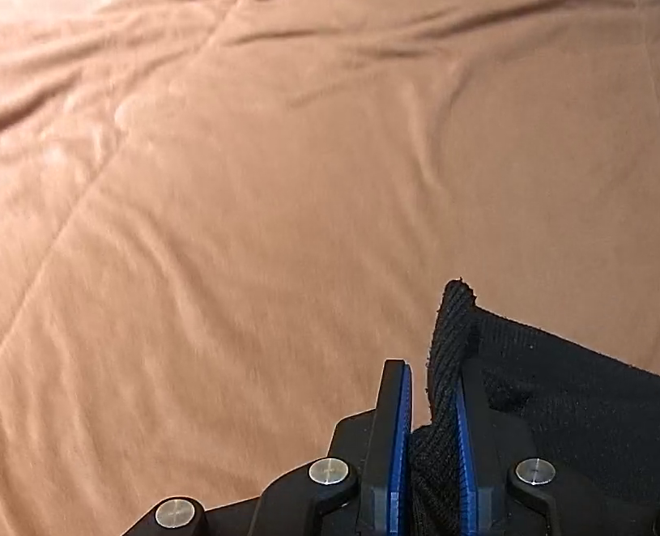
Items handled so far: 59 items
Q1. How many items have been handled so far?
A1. 59 items

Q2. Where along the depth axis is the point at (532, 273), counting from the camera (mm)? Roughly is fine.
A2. 249

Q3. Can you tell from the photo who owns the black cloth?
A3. No, the photo can't show that.

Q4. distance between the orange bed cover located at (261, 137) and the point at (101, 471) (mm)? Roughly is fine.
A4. 217

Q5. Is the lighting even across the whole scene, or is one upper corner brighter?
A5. The upper left corner is brighter than the rest.

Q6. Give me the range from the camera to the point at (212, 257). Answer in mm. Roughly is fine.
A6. 258

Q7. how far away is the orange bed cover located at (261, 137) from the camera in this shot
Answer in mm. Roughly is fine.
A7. 310

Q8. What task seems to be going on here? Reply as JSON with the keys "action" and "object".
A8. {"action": "gripping or handling", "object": "black fabric item"}

